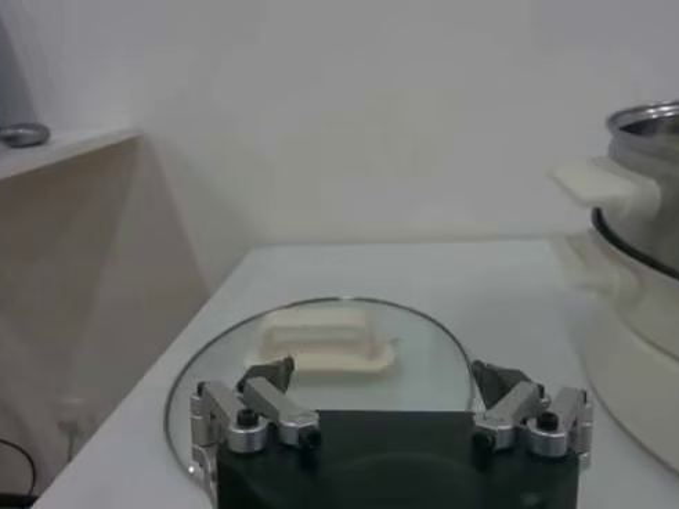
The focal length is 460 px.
[request] I'm trying to tell which is farther from the camera, the spot at (657, 263) or the spot at (230, 352).
[A] the spot at (657, 263)
[B] the spot at (230, 352)
[reply] [B]
[request] I'd like to know which is nearer the camera: the spot at (174, 390) or the spot at (104, 368).
[A] the spot at (104, 368)
[B] the spot at (174, 390)
[reply] [B]
[request] The spot at (129, 419) — depth?
[A] 22.5 centimeters
[B] 41.2 centimeters
[reply] [B]
[request] Between the spot at (40, 54) and the spot at (396, 356), which is further from where the shot was taken?
[A] the spot at (40, 54)
[B] the spot at (396, 356)
[reply] [A]
[request] How far is the spot at (174, 390) away from the spot at (657, 263)?
[A] 5.0 centimeters
[B] 20.3 centimeters
[C] 40.8 centimeters
[D] 10.1 centimeters
[reply] [C]
